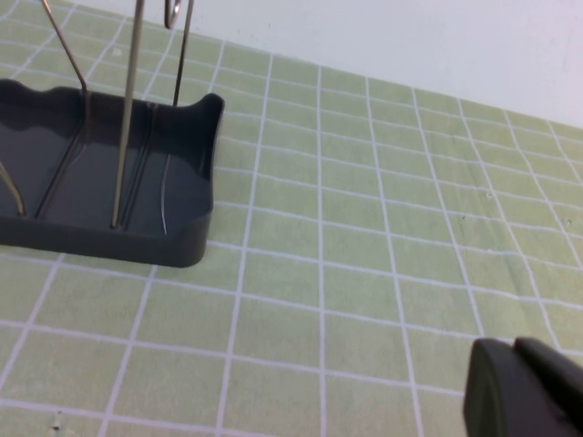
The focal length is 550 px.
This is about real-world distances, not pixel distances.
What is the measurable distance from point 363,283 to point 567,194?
25.3 centimetres

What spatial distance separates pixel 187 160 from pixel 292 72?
18.9cm

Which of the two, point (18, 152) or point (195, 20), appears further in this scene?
point (195, 20)

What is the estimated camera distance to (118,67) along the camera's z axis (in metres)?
0.47

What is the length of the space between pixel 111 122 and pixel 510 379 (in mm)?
361

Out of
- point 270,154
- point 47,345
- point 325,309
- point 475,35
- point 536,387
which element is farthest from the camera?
point 475,35

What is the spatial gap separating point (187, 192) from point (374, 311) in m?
0.15

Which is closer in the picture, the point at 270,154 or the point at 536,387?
the point at 536,387

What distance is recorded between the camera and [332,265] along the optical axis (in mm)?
358

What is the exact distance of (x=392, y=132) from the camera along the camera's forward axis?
0.50 m

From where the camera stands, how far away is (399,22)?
0.53m

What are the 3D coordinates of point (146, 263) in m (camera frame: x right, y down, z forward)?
(-0.082, 0.019, 0.318)

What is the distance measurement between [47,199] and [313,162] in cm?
19.6

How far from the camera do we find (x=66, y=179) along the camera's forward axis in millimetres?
354

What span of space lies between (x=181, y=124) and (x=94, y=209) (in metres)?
0.10

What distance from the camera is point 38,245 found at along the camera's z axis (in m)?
0.30

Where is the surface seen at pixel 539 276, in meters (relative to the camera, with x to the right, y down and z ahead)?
(0.180, 0.033, 0.401)

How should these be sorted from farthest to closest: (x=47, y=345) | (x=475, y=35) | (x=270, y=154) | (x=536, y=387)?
(x=475, y=35) → (x=270, y=154) → (x=47, y=345) → (x=536, y=387)

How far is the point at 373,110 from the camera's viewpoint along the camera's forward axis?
521 millimetres

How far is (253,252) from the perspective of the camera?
13.73 inches

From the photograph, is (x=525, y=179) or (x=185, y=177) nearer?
(x=185, y=177)

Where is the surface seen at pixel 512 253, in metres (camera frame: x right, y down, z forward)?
(0.165, 0.017, 0.412)

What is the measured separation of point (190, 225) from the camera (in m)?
0.30
